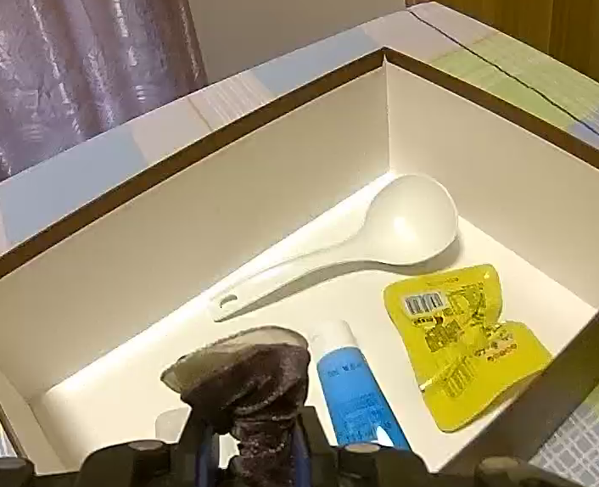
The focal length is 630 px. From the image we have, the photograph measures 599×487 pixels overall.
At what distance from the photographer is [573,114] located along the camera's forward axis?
1.845 feet

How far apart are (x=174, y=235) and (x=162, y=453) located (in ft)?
1.010

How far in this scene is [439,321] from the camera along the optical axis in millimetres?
399

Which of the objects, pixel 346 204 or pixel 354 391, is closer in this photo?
pixel 354 391

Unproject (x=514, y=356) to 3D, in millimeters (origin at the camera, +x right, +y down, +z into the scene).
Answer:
(128, 66, 357)

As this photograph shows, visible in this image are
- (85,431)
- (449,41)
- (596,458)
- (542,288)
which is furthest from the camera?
(449,41)

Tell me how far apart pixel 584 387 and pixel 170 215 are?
0.272m

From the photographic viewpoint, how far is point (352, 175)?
495mm

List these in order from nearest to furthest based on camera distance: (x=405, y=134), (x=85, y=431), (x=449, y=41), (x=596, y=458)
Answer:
(x=596, y=458)
(x=85, y=431)
(x=405, y=134)
(x=449, y=41)

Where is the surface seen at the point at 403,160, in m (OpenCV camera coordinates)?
(0.084, -0.067, 0.504)

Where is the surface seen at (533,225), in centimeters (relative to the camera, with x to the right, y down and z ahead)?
(16.3, -1.3, 41.9)

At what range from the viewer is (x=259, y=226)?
0.454 meters

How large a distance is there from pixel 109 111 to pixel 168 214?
1.258m

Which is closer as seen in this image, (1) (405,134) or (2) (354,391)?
(2) (354,391)

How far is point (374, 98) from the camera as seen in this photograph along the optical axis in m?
0.465

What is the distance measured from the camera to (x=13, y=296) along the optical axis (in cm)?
34.5

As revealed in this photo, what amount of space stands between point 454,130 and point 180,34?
1.232m

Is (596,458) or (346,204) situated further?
(346,204)

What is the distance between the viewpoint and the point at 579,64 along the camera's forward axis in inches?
41.26

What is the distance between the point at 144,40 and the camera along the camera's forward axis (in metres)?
1.474

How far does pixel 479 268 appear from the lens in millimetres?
423

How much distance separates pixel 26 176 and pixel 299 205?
0.296 meters

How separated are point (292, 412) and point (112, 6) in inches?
57.12
